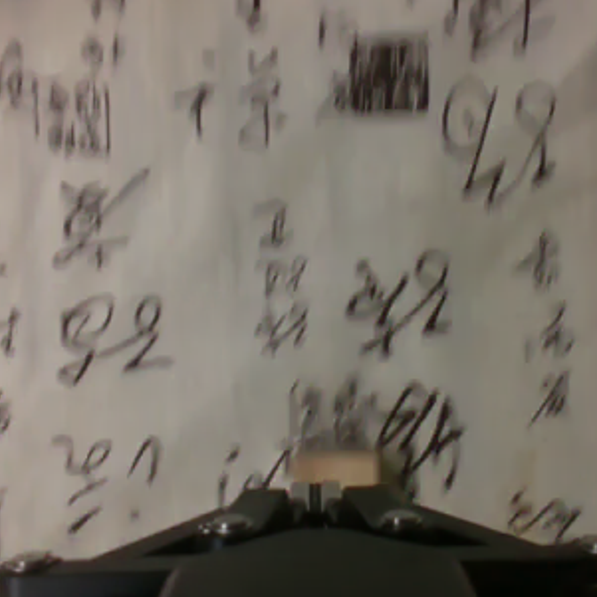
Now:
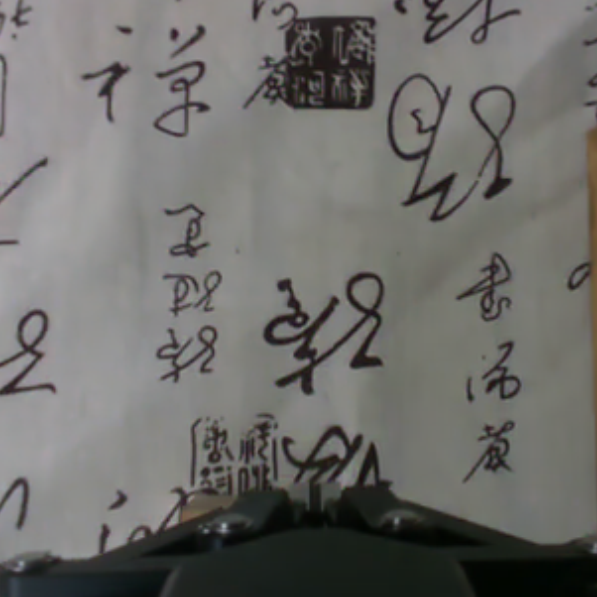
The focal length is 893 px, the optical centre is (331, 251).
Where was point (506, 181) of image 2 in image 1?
[551, 167]
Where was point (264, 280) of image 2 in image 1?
[344, 263]
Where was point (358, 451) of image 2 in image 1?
[434, 404]
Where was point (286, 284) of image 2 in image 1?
[363, 265]
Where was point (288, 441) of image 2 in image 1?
[374, 398]
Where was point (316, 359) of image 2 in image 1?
[393, 328]
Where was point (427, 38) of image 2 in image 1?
[473, 50]
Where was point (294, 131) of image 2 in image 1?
[361, 136]
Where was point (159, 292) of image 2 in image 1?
[253, 278]
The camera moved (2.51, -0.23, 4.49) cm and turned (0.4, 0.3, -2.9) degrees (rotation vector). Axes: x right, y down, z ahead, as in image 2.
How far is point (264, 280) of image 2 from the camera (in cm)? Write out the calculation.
Same point in image 1: (344, 263)
Lens distortion: small
Corrected for the turn = (344, 263) rotated by (-0.4, -0.3, 2.9) degrees = (339, 270)
Disparity in x = 339 - 264 = 75 px
Pixels from centre = 339 - 331 = 8 px
Depth = (focal length * move right - pixels from centre * move ahead) / disparity = (893 * 2.51 - 8 * 4.49) / 75 = (2241.43 - 35.92) / 75 = 2205.51 / 75 = 29.4 cm
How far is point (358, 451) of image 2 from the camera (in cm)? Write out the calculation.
Same point in image 1: (434, 404)
Lens distortion: small
Corrected for the turn = (434, 404) rotated by (-0.4, -0.3, 2.9) degrees = (421, 415)
Disparity in x = 421 - 358 = 63 px
Pixels from centre = 421 - 331 = 90 px
Depth = (focal length * move right - pixels from centre * move ahead) / disparity = (893 * 2.51 - 90 * 4.49) / 63 = (2241.43 - 404.1) / 63 = 1837.33 / 63 = 29.2 cm
